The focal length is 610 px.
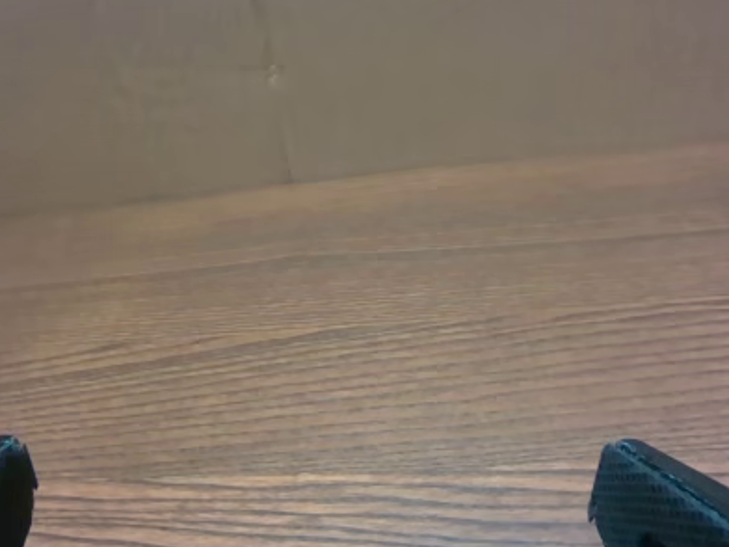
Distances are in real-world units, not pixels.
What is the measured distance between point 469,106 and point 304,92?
0.160 m

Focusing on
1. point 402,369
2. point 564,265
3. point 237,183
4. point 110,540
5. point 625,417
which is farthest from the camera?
point 237,183

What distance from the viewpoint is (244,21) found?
537 millimetres

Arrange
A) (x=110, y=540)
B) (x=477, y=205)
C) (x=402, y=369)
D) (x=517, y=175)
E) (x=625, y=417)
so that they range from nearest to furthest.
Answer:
1. (x=110, y=540)
2. (x=625, y=417)
3. (x=402, y=369)
4. (x=477, y=205)
5. (x=517, y=175)

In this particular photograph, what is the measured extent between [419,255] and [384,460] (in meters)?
0.201

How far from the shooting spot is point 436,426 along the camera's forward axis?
33.2 cm

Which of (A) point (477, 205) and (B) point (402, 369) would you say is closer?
(B) point (402, 369)

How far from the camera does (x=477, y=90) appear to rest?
0.576 m

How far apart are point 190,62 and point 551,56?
13.24 inches

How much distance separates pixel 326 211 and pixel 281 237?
57 mm

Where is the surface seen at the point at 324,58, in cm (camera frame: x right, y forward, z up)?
(-3.8, 55.8, 20.2)

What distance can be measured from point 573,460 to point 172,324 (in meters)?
0.282

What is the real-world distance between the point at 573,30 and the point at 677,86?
115mm

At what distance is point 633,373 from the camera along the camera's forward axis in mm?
352

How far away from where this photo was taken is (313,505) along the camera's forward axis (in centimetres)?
29.7

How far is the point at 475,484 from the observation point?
0.300 meters

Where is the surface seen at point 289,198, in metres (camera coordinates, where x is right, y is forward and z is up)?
(-0.077, 0.603, 0.076)

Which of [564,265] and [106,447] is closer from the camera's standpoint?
[106,447]

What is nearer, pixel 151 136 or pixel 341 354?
pixel 341 354

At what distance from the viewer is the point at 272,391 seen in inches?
14.46

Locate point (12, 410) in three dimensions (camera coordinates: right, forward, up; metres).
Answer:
(-0.229, 0.376, -0.089)

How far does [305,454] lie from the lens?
0.325 m

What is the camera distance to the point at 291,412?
0.352 metres
